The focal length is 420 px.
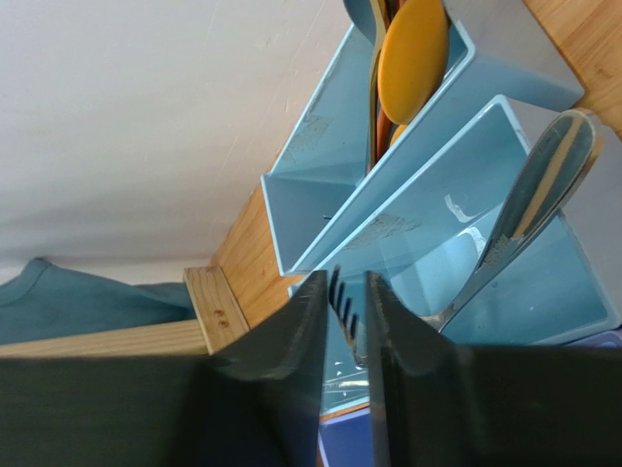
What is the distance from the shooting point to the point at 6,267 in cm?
55.4

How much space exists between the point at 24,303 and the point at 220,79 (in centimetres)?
39.0

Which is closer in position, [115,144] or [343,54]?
[343,54]

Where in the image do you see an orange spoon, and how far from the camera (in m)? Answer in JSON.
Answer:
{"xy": [413, 48], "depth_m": 0.135}

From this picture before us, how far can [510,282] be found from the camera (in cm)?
19.8

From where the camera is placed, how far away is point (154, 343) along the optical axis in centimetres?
49.8

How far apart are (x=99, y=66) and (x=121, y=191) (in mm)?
175

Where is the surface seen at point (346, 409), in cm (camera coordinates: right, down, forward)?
(1.8, 8.7, 20.6)

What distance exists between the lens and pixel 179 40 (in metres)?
0.296

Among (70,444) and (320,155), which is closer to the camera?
(70,444)

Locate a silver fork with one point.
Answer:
(540, 185)

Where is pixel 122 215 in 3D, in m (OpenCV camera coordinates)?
(-0.215, -0.021, 0.498)

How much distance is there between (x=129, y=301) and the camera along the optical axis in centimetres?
55.4

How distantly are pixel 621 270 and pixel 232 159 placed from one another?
0.384 m

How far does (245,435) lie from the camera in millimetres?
55

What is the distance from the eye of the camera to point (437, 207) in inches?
7.59

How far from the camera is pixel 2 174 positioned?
39.1 centimetres

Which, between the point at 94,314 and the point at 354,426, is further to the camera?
the point at 94,314
